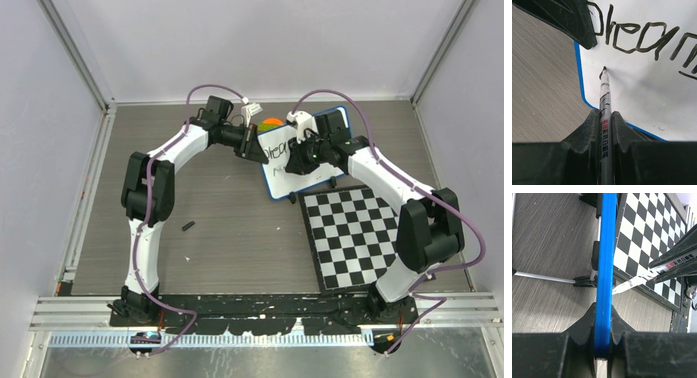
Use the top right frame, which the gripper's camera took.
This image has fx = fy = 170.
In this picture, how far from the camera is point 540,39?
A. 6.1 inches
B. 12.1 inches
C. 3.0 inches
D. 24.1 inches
B. 12.1 inches
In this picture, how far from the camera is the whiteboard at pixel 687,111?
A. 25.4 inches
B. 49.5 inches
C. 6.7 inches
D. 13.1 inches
C. 6.7 inches
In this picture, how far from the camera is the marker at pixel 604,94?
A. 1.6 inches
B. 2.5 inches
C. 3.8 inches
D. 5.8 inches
D. 5.8 inches
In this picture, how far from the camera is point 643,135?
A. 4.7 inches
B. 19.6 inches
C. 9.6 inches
C. 9.6 inches
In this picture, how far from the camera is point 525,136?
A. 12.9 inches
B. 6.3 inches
A. 12.9 inches
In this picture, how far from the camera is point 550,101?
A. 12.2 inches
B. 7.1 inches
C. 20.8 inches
A. 12.2 inches
